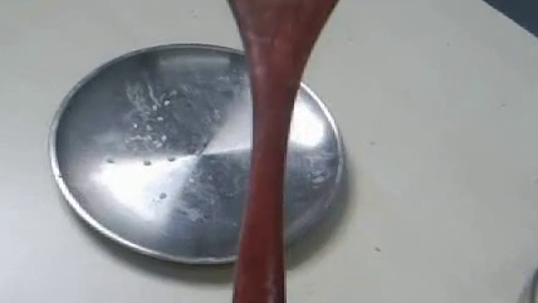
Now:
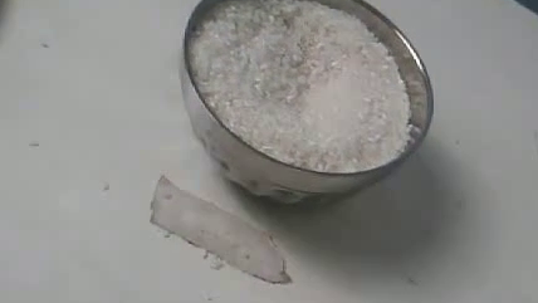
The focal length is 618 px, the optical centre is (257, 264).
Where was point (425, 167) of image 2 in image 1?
out of view
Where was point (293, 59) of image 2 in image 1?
out of view
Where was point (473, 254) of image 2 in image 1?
out of view
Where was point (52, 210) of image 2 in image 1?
out of view
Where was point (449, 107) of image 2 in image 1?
out of view
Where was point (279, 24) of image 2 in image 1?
out of view
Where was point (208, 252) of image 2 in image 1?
out of view
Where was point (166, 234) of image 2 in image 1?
out of view
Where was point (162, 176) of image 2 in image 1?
out of view
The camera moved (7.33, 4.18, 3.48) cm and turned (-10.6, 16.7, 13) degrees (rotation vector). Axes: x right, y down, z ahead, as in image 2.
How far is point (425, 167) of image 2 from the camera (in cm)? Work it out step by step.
Same point in image 1: out of view, so can't triangulate
Estimated depth ≈ 40.3 cm
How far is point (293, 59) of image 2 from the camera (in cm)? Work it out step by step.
Same point in image 1: out of view, so can't triangulate
Estimated depth ≈ 35.5 cm
